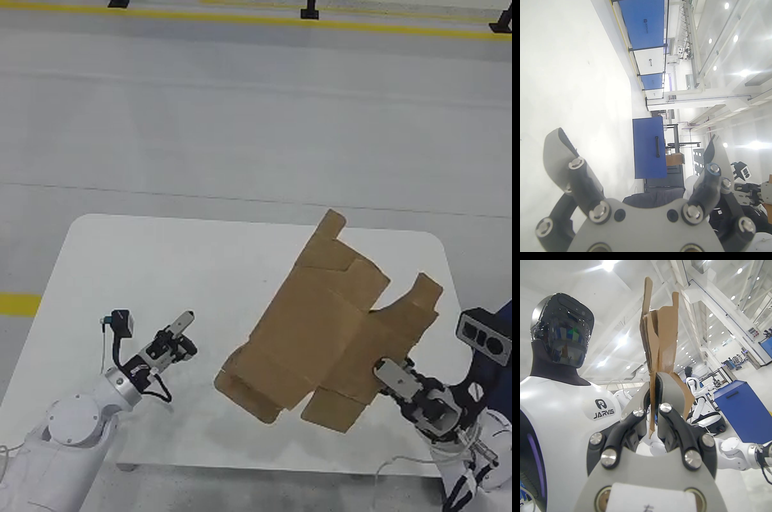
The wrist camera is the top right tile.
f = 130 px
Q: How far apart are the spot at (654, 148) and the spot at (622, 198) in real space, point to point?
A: 0.407 m
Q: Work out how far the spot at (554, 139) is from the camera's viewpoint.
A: 0.085 m
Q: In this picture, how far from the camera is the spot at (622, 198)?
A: 0.461 m
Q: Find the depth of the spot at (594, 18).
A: 0.336 m
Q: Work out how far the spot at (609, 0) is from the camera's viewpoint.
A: 2.350 m
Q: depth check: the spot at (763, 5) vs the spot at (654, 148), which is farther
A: the spot at (763, 5)
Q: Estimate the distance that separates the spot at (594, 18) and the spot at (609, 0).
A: 3.016 m
